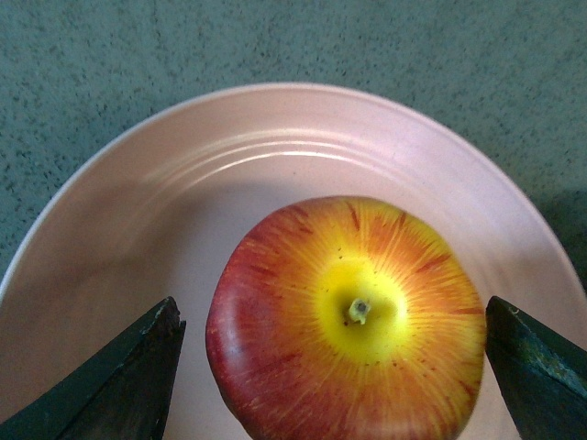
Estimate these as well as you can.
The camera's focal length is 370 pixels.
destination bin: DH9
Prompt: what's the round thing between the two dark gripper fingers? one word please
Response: apple

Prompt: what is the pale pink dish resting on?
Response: the dish is on a speckled grey-green surface.

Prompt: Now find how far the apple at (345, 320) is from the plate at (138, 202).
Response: approximately 9.4 centimeters

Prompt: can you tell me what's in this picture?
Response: a red and yellow apple sits in a pale pink dish on a speckled grey-green surface, with two dark gripper fingers reaching in from the bottom.

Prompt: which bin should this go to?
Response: bin DH9

